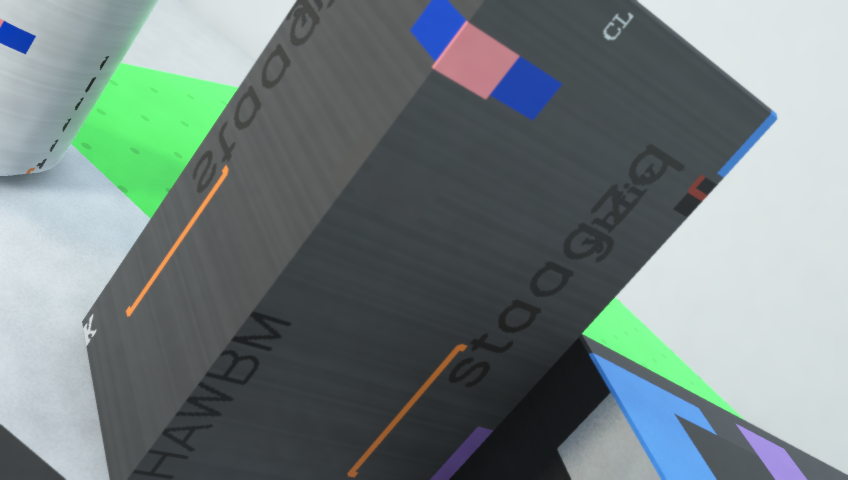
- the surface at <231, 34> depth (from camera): 3487 millimetres
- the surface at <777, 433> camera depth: 3728 millimetres
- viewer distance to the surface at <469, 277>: 214 millimetres
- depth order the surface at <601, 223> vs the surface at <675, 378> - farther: the surface at <675, 378>
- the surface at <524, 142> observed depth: 195 millimetres
